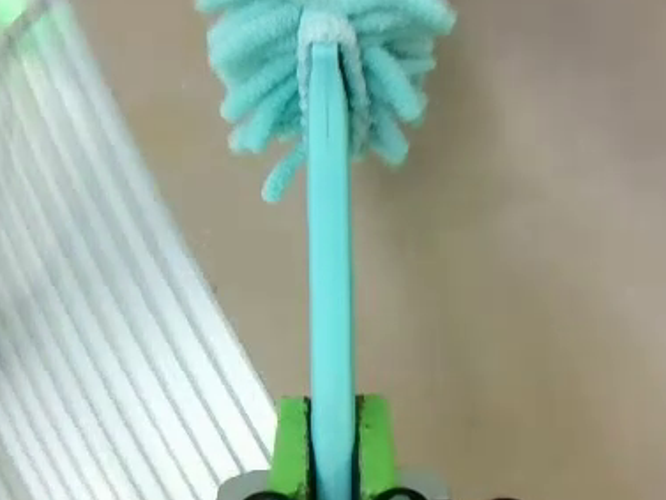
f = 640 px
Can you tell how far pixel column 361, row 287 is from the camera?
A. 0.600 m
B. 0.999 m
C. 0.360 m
C
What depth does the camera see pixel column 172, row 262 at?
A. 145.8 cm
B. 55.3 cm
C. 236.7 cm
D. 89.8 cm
B
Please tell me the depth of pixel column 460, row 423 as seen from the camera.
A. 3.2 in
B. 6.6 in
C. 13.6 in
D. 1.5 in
C
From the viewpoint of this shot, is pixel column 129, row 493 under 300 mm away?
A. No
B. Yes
A
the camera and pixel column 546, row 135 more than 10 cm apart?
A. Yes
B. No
A
